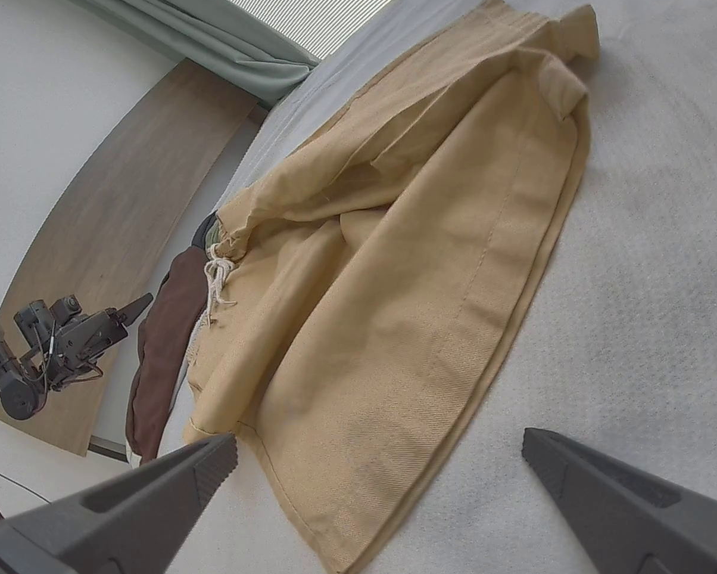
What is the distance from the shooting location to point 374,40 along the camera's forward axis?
1.667 feet

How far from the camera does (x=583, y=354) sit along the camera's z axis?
7.2cm

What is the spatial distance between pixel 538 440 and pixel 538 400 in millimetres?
13

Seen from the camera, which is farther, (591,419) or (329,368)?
(329,368)

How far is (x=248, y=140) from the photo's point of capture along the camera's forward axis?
1178mm

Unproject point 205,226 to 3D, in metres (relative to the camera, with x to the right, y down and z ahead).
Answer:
(-0.306, -0.118, 0.575)

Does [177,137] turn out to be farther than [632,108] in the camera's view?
Yes

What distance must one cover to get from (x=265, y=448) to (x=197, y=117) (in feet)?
4.30

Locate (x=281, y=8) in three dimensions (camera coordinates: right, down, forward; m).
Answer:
(-0.308, -1.048, 0.907)

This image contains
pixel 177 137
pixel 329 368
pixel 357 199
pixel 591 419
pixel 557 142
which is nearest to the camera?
pixel 591 419

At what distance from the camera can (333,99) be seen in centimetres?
46.0

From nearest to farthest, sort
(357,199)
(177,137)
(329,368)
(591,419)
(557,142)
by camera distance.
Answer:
(591,419)
(557,142)
(329,368)
(357,199)
(177,137)

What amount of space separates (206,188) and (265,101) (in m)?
0.50

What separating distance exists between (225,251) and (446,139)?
0.35 meters

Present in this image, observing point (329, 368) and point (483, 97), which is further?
point (329, 368)

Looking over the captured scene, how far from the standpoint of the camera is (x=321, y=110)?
1.589 ft

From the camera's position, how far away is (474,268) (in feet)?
0.36

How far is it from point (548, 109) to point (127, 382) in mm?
1084

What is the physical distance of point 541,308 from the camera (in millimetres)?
88

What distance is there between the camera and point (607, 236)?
78 mm

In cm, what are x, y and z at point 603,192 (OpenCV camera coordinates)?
(8.3, -3.2, 8.3)

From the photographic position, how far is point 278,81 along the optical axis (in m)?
1.07

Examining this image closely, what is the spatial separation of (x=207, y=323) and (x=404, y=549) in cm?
35.5
